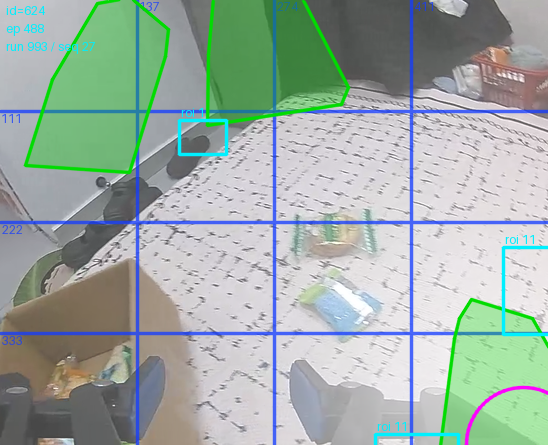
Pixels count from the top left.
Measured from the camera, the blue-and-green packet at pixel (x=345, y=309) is 0.32 m away.
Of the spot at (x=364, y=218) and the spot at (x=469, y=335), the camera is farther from the spot at (x=364, y=218).
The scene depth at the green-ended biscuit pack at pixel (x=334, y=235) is 0.38 m.
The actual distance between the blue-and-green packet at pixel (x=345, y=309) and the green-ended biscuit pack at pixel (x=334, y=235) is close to 0.09 m.
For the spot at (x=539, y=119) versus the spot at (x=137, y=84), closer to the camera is the spot at (x=539, y=119).
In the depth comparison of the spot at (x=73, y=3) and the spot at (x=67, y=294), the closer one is the spot at (x=67, y=294).
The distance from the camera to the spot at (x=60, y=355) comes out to 0.33 m.
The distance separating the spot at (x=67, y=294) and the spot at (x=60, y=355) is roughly 0.08 m.
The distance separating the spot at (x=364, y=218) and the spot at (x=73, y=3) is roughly 1.28 m.
